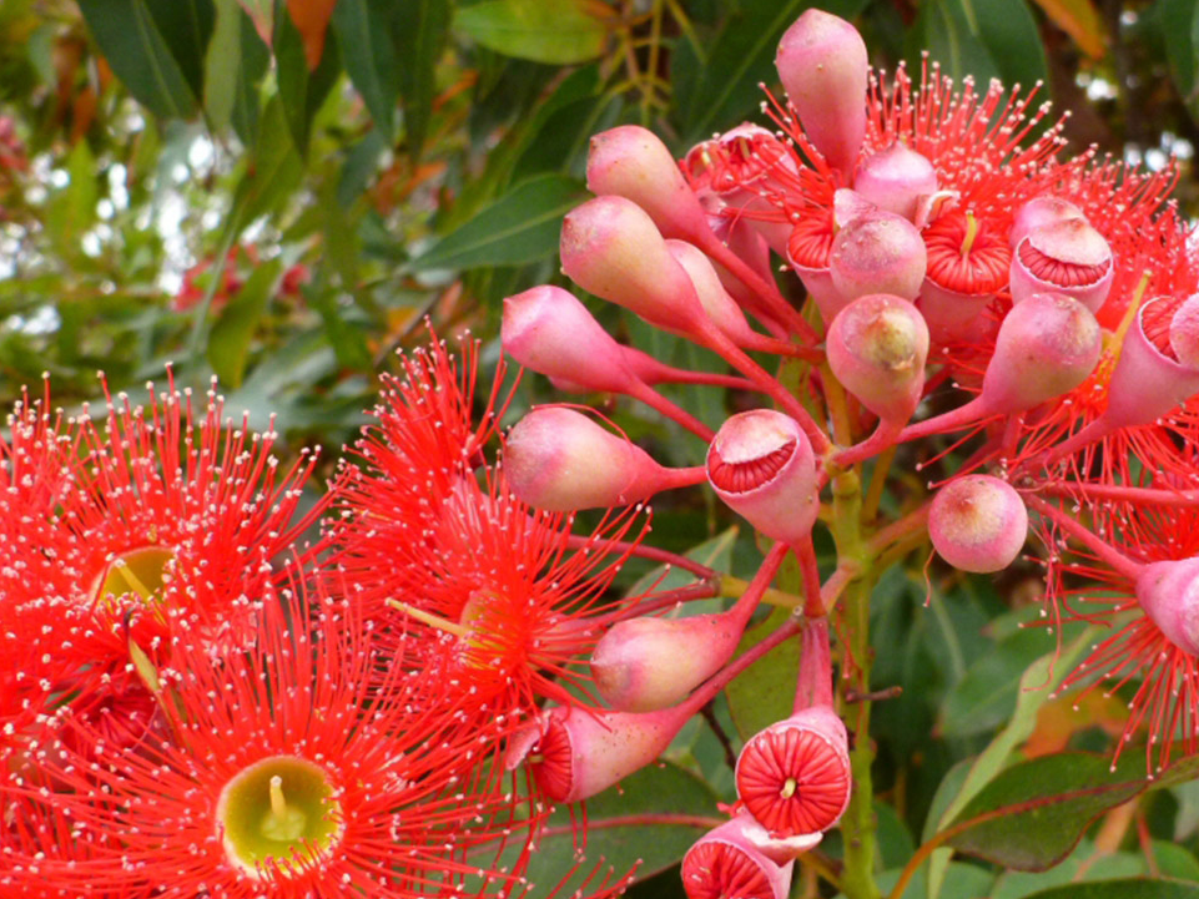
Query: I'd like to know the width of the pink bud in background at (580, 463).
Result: ~1.2 cm.
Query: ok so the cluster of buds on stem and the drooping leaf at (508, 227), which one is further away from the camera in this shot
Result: The drooping leaf.
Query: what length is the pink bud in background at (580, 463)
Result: ~2.5 cm.
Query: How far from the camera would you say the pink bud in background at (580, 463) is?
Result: ~24.2 cm.
